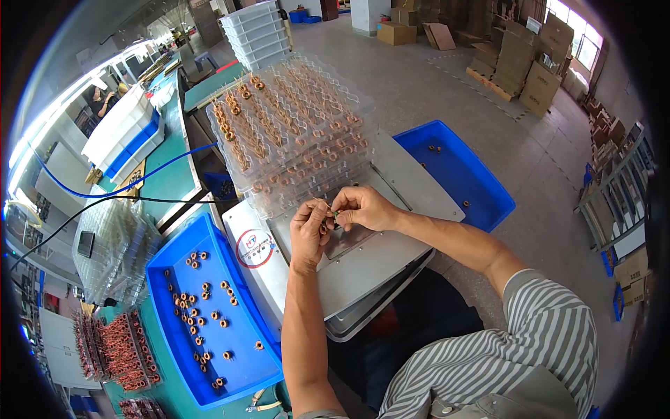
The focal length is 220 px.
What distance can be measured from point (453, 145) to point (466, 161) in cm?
7.9

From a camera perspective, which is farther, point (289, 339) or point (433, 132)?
point (433, 132)

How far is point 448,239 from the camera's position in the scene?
347mm

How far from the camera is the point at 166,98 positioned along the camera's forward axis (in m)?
1.019

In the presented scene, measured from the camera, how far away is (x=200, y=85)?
1.059 m

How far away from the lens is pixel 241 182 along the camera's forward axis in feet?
1.204

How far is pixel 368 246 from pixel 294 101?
1.125 ft

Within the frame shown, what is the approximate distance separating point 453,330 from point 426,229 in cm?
31.9

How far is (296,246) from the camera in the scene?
38.5 cm

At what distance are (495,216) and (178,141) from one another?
1.302 metres

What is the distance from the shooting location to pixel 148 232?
0.499 metres

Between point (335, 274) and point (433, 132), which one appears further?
point (433, 132)

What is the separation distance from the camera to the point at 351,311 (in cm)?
53.5

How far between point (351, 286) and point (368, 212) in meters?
0.152

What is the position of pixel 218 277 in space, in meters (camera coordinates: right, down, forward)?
(-0.293, 0.146, 0.472)

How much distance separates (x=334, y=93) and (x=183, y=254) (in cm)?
56.6

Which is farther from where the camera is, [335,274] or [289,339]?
[335,274]

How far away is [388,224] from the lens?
0.367 m

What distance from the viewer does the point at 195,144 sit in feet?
2.393

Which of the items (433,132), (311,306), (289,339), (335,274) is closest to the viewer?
(289,339)

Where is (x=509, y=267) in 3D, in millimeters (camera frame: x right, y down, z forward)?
(305, 83, 272)

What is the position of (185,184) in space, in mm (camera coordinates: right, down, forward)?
(-526, -124, 618)

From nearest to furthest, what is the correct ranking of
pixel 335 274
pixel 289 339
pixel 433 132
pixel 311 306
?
1. pixel 289 339
2. pixel 311 306
3. pixel 335 274
4. pixel 433 132
